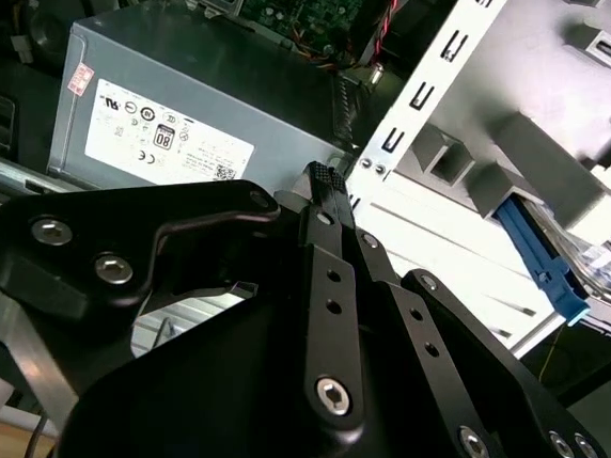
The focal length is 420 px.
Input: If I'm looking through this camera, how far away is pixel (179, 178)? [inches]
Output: It's about 9 in away.
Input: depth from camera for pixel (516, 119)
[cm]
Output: Looks like 34 cm.
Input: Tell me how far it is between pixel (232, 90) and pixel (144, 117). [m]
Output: They're about 0.04 m apart.
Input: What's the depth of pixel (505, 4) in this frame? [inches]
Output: 12 in, roughly.
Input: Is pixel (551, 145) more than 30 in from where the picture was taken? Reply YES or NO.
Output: NO.
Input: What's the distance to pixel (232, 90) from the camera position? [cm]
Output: Roughly 20 cm.
